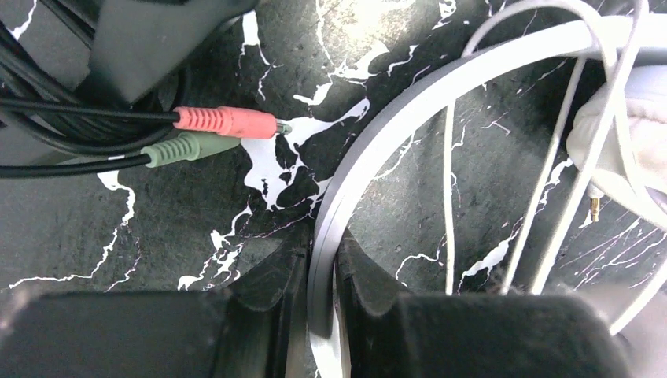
[INFO] 3D dist the green plug at (x=189, y=146) to the ear cup at (x=646, y=135): 14.2 cm.
[INFO] depth reading for the pink plug at (x=223, y=120): 9.4 cm.
[INFO] measured depth of the green plug at (x=189, y=146): 9.2 cm.
